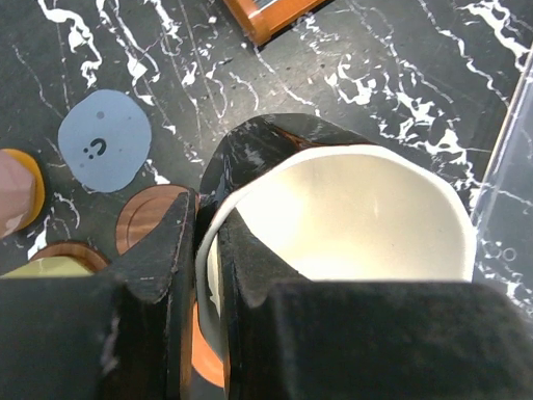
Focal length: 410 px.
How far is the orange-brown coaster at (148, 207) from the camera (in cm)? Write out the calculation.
Physical span ≈ 6.7 cm
Edge pixels: (117, 239), (171, 184)
Span in the image = √((171 − 117)² + (239 − 184)²) = 77 px
Distance = focal length × physical span / span in the image = 410 × 6.7 / 77 = 35.7 cm
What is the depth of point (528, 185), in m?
0.34
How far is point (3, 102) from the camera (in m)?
0.37
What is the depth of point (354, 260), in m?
0.16
